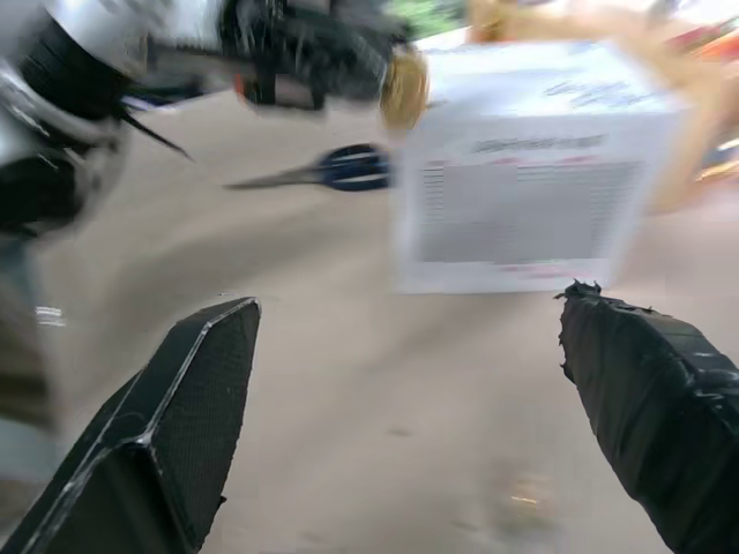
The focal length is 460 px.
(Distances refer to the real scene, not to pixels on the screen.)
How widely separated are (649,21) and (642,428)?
45.0cm

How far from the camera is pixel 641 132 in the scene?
265 mm

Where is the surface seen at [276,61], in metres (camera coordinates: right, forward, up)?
(-0.036, 0.190, 0.091)

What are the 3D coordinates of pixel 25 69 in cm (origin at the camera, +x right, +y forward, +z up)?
(-18.3, 24.3, 11.3)

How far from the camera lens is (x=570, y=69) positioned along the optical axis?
302 millimetres

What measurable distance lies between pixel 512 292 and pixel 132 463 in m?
0.33

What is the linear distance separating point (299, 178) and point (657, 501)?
1.418ft

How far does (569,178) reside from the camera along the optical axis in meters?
0.28

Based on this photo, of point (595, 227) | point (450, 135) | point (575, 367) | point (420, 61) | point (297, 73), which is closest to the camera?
point (575, 367)

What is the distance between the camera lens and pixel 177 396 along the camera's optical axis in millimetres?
65

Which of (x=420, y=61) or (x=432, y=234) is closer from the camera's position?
(x=420, y=61)

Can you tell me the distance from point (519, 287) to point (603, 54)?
0.579 ft

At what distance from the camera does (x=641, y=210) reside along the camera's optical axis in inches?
11.74

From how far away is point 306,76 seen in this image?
19.4cm

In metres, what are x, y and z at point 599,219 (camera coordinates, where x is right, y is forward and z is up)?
(0.161, 0.305, 0.039)

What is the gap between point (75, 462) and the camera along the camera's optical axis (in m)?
0.06

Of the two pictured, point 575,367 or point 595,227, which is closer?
point 575,367

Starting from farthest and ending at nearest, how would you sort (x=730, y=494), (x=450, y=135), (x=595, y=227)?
(x=595, y=227)
(x=450, y=135)
(x=730, y=494)

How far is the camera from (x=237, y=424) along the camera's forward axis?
0.280ft

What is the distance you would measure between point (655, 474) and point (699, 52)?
0.41 metres

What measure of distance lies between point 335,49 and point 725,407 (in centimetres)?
18.0

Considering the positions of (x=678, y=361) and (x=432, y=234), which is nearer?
(x=678, y=361)

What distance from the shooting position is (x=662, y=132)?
264mm
